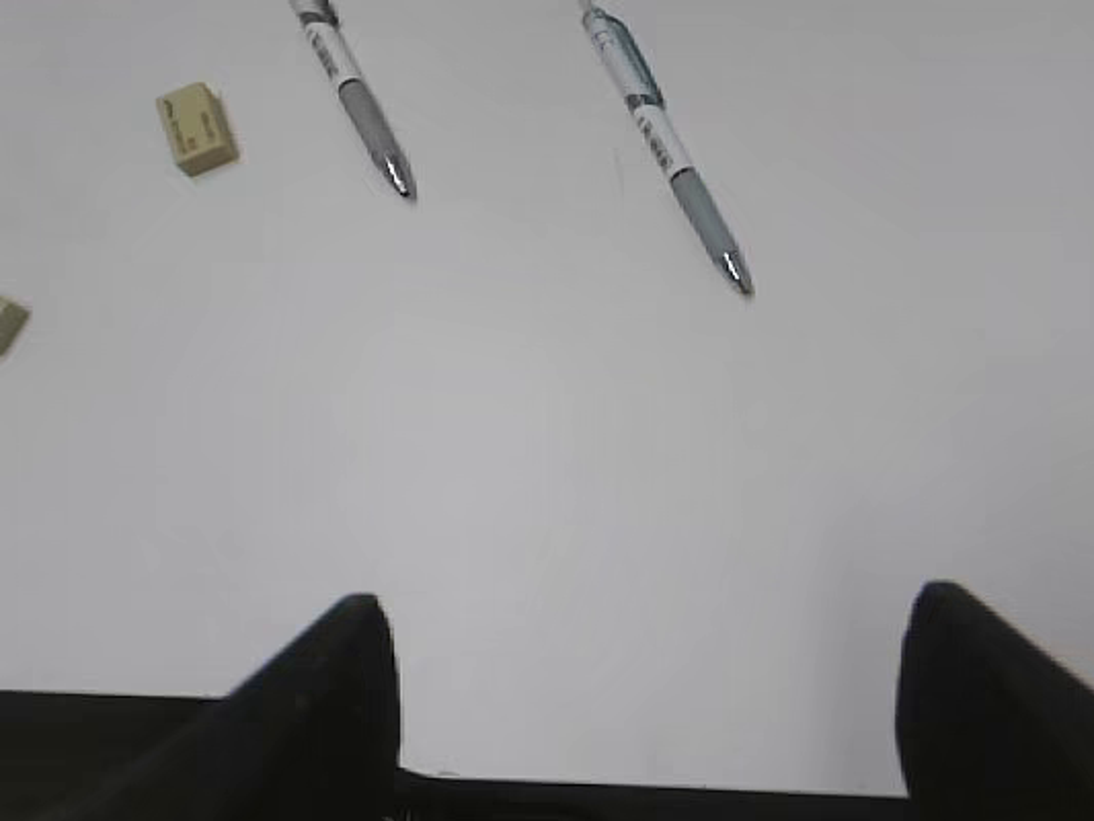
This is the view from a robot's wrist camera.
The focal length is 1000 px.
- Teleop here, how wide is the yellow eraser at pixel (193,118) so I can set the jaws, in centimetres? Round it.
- ~2 cm
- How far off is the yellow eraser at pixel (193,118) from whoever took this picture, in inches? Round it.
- ~16 in
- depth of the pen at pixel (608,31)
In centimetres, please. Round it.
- ~41 cm
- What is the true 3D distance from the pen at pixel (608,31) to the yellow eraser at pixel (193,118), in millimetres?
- ~170 mm
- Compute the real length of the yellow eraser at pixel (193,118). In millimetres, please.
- ~35 mm
